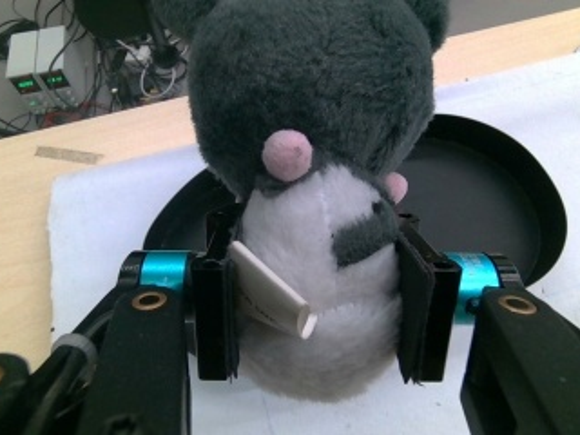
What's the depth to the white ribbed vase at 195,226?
I don't see a white ribbed vase.
how far away is the spot at 229,142 from the camera in this shot
0.083 metres
Find the distance between the spot at 73,98 and the camera.
1.197 metres
